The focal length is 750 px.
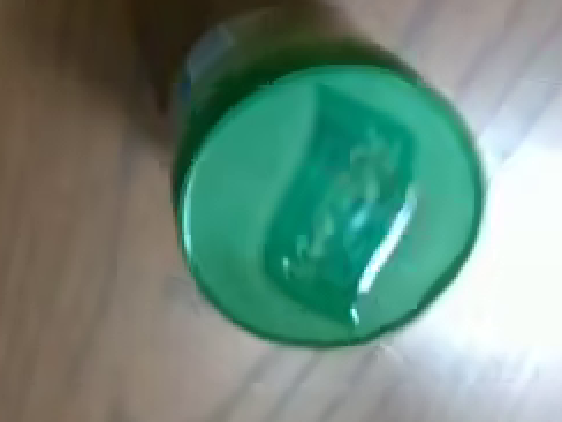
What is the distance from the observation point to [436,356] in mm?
277

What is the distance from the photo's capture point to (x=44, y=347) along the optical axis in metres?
0.254

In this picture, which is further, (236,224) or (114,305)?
(114,305)

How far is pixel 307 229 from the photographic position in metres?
0.157

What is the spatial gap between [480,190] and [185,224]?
0.061 m

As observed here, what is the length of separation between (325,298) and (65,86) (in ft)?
0.358

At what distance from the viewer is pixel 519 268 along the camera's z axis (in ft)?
0.876

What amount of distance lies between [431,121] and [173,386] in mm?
156

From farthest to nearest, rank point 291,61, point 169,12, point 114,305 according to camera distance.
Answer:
point 114,305 > point 169,12 > point 291,61

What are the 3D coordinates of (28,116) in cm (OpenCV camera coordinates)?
(-7.8, -2.9, 22.1)

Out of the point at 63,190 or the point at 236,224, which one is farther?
the point at 63,190

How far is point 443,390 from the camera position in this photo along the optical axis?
0.930 ft

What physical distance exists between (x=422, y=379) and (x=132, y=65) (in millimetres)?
154

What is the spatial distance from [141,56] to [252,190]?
0.086 m

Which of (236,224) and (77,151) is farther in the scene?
(77,151)

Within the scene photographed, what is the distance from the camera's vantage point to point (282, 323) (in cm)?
16.5

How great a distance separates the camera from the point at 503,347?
0.279m

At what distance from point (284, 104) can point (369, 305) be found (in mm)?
48

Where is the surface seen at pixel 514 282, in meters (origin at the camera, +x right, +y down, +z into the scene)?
(0.079, 0.024, 0.269)

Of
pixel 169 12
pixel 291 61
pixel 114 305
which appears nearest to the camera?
pixel 291 61

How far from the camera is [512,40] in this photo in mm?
234

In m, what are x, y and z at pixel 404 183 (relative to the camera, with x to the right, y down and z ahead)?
(0.024, -0.006, 0.156)

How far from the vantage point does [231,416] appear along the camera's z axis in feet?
0.905
